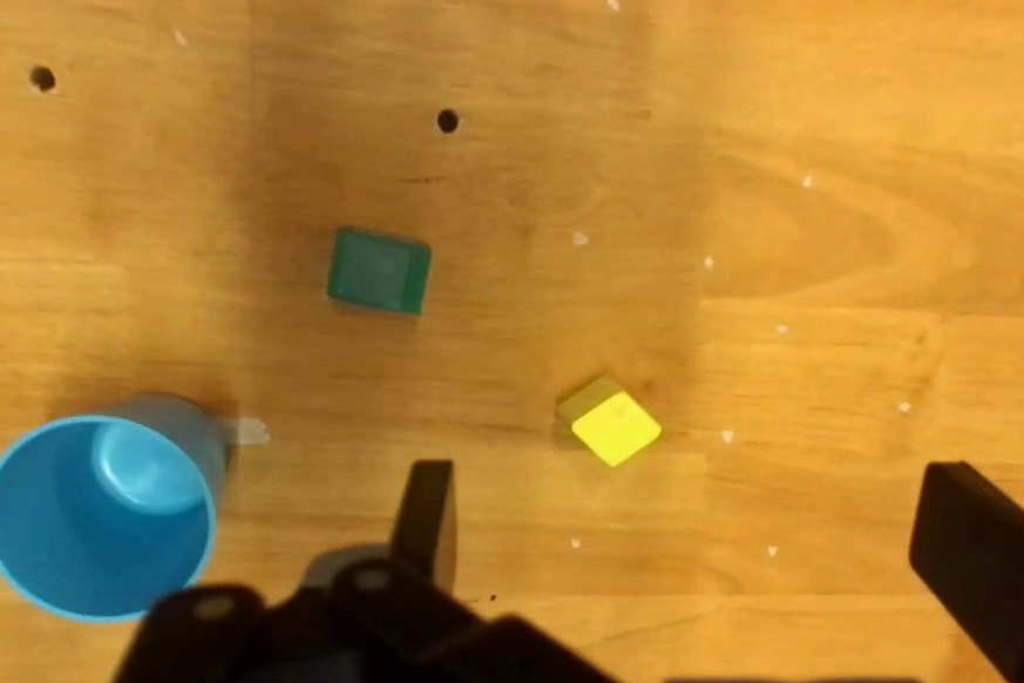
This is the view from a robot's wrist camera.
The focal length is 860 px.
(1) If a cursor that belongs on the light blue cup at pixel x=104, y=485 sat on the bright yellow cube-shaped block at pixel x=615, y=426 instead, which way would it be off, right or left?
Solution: right
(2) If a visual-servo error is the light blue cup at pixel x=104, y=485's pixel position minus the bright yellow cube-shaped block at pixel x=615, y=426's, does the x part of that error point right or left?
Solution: left
